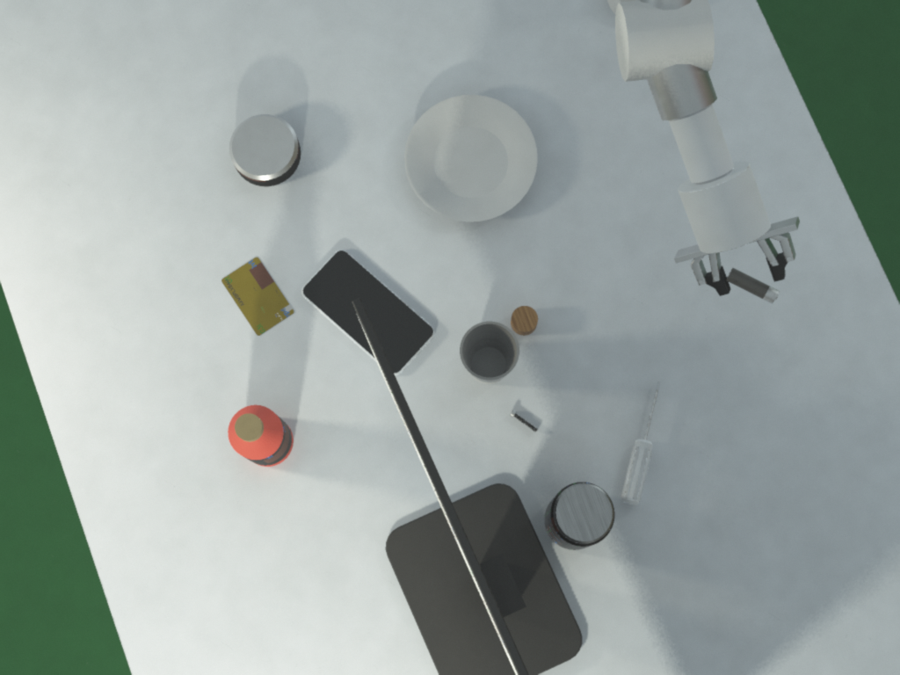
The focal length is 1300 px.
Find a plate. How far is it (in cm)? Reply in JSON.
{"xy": [470, 158], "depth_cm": 162.0}
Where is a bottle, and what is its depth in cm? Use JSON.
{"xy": [260, 436], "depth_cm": 143.1}
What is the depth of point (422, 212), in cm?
161.2
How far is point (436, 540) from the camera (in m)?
1.526
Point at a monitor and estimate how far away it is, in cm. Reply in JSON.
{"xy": [451, 584], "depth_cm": 151.6}
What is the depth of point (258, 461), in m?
1.494
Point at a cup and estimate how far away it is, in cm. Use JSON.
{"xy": [489, 352], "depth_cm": 157.3}
